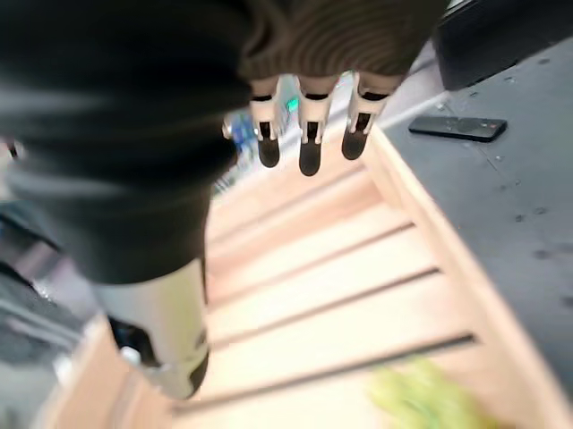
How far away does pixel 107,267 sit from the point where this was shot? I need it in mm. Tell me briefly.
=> Pixel 107,267 sits about 63 mm away.
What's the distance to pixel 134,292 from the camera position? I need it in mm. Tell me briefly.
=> Maybe 66 mm.
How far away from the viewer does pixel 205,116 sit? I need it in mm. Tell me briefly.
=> It's about 55 mm away.
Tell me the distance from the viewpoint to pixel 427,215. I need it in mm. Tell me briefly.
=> Approximately 188 mm.
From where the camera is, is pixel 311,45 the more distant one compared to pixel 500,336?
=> no
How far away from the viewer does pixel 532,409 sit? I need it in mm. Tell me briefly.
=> Somewhere near 111 mm.
